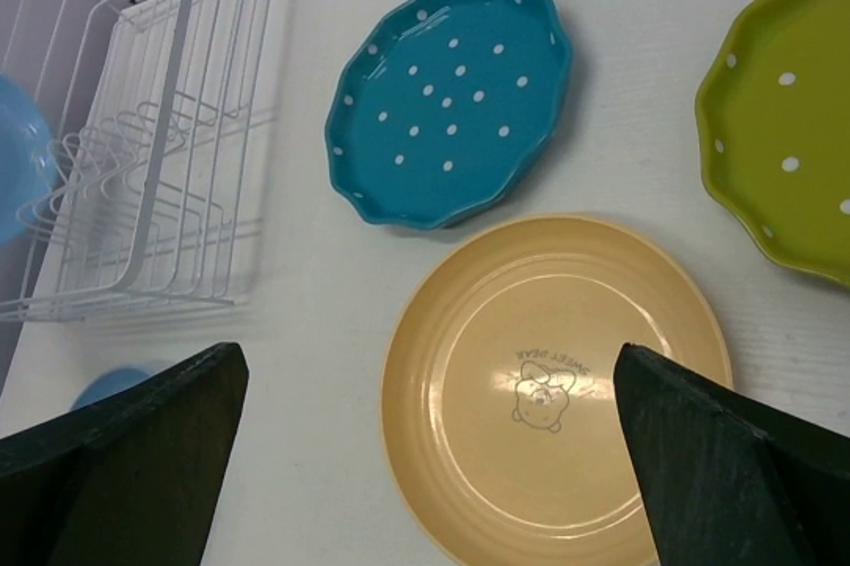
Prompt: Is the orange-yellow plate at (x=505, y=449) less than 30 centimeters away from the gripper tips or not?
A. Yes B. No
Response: A

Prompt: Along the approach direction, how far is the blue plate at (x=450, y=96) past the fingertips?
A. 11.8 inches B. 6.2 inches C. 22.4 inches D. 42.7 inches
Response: A

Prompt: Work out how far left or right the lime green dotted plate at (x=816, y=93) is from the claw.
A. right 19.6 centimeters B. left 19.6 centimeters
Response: A

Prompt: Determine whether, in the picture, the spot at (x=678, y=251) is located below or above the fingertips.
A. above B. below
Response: A

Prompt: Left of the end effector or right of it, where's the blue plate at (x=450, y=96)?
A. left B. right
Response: B

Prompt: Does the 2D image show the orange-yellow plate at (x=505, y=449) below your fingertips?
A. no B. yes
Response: B

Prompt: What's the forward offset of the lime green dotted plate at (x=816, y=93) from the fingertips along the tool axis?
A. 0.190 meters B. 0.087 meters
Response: A

